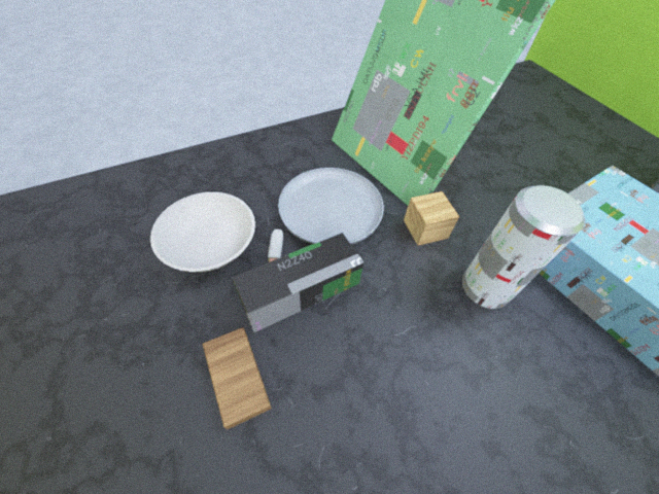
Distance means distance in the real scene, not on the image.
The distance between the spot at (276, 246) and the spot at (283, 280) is 2.8 inches.
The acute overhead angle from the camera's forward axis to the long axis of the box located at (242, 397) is 28°.
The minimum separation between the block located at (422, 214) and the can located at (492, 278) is 1.9 inches.
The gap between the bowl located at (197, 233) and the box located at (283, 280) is 1.1 inches.
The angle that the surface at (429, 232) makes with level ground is 90°.
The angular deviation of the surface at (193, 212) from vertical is 42°.
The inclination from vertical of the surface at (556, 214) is 90°.
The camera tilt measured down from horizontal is 54°.
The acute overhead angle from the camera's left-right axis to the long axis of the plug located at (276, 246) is 88°.
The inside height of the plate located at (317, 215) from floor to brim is 0.4 inches.
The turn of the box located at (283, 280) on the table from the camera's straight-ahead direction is 59°.
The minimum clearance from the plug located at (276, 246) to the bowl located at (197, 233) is 0.9 inches.
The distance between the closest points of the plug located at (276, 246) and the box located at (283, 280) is 0.5 inches.
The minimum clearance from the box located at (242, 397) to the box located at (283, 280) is 0.3 inches.
